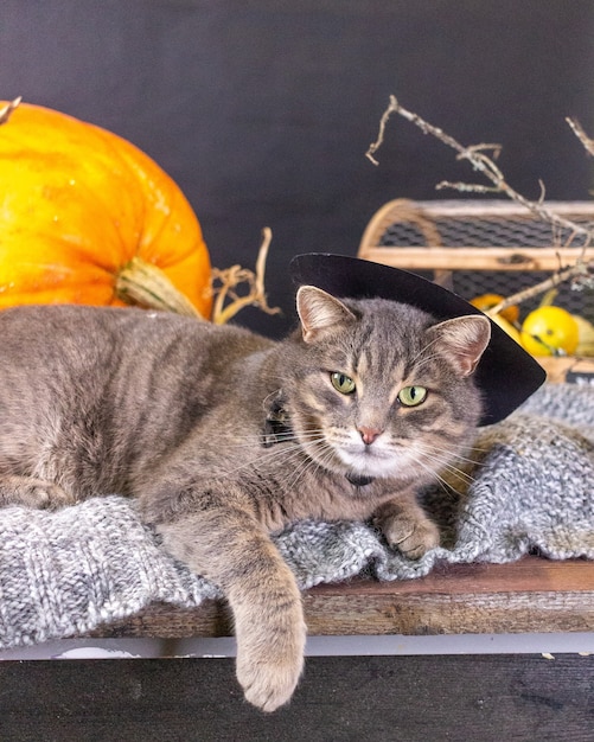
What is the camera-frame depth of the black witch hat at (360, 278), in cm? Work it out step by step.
Edge pixels: (305, 254), (515, 410)
Physical size parallel to the image plane ≈ 14.5 cm
Apparent size = √((515 − 305)² + (410 − 254)²) = 262 px
Focal length ≈ 1490 px
Distance = focal length × physical size / apparent size = 1490 × 14.5 / 262 = 82.5 cm
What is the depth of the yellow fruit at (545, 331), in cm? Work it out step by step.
Edge pixels: (520, 331), (578, 331)
Physical size parallel to the image plane ≈ 4.4 cm
Apparent size = 578 − 520 = 58 px
Distance = focal length × physical size / apparent size = 1490 × 4.4 / 58 = 113.0 cm
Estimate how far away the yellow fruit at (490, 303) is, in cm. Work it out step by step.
Edge pixels: (471, 300), (518, 321)
Physical size parallel to the image plane ≈ 4.1 cm
Apparent size = √((518 − 471)² + (321 − 300)²) = 51 px
Distance = focal length × physical size / apparent size = 1490 × 4.1 / 51 = 119.8 cm
